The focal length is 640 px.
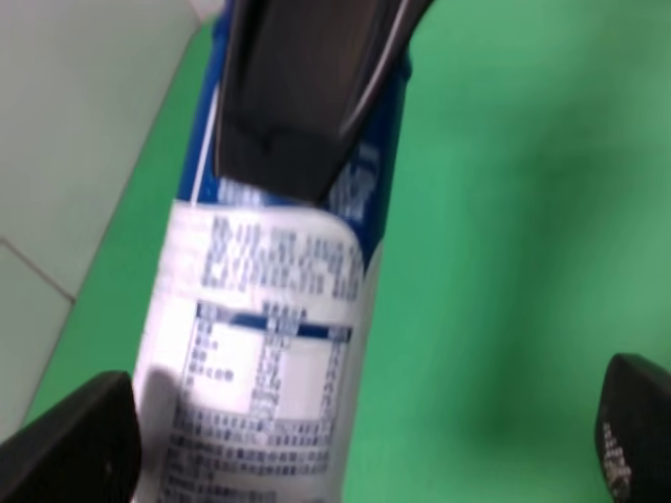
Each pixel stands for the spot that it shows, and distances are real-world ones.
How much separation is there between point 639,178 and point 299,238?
36.4cm

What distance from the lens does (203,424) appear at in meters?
0.112

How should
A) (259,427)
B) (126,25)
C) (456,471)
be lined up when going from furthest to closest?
(126,25) > (456,471) > (259,427)

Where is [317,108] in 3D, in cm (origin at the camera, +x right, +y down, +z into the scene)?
(-0.3, -2.5, 11.5)

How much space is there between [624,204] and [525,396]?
0.144 meters

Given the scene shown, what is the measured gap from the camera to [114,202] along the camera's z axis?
56.0 cm

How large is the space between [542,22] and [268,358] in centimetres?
50.4

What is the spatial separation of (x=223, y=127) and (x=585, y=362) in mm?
303

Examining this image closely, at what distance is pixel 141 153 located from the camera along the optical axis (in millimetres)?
593

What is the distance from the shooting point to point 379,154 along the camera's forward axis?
130 millimetres

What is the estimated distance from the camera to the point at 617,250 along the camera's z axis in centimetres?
39.1

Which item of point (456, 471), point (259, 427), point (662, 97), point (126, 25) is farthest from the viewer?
point (126, 25)

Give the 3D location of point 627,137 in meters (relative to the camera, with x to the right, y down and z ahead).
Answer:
(0.200, -0.075, 0.438)

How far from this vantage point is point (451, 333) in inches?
15.56

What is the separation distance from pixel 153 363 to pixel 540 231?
1.130 ft

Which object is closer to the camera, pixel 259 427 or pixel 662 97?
pixel 259 427

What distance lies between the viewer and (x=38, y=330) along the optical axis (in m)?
0.487

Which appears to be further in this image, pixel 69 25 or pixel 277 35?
pixel 69 25

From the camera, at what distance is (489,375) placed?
0.371 m

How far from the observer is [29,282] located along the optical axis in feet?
1.578

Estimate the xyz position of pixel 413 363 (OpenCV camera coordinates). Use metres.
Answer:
(0.049, 0.071, 0.391)

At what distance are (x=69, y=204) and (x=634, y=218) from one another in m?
0.416

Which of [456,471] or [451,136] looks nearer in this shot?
[456,471]
